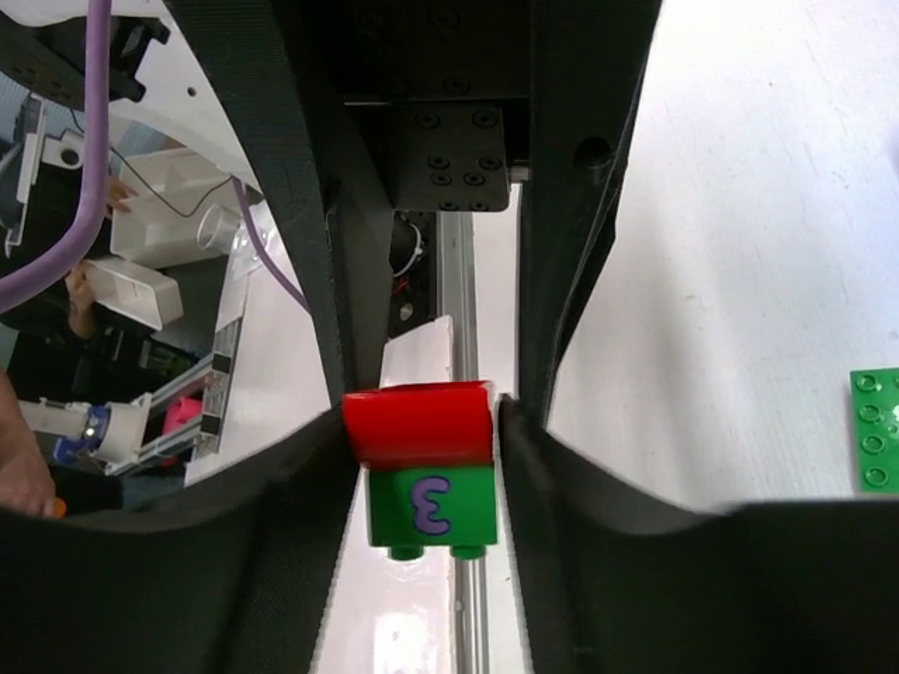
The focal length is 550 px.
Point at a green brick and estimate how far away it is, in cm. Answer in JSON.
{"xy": [457, 520], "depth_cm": 13.3}
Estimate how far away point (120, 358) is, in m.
2.274
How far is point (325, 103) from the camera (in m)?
0.121
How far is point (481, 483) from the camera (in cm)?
13.0
